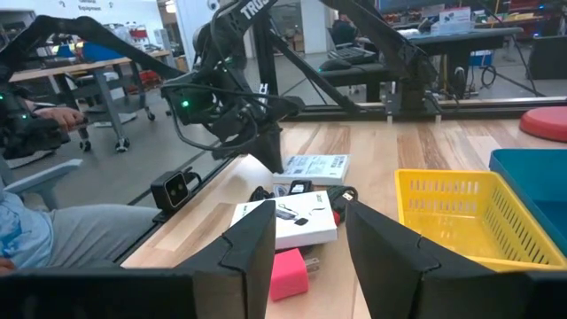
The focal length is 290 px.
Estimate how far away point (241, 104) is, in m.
0.449
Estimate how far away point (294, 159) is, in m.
0.537
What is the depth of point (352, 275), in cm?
29.4
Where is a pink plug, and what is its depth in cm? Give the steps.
Position in the image: (290, 279)
Edges: (290, 295), (297, 249)
Size in the image = √((297 - 290)² + (295 - 249)²) = 47 px
True size ≈ 4.3 cm
Depth = focal length × true size / size in the image = 290 × 4.3 / 47 = 26.5 cm
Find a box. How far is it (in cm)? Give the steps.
Position in the image: (320, 168)
Edges: (284, 170), (346, 170)
Size in the image = 346 - 284 = 62 px
True size ≈ 10.6 cm
Depth = focal length × true size / size in the image = 290 × 10.6 / 62 = 49.6 cm
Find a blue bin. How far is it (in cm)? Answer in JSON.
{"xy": [532, 168], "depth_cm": 35.5}
